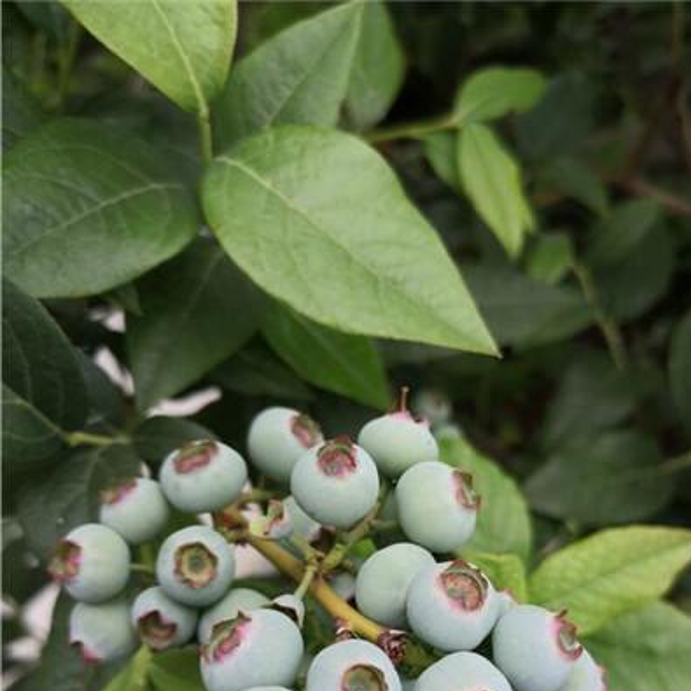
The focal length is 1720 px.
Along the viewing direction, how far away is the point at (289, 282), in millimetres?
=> 230mm.
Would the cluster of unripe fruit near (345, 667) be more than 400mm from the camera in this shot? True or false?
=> False.
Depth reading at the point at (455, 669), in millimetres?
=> 201mm.
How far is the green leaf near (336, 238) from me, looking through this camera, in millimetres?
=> 231mm.
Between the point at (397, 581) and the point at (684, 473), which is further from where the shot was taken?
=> The point at (684, 473).
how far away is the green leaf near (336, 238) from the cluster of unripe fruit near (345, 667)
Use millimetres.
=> 63mm.
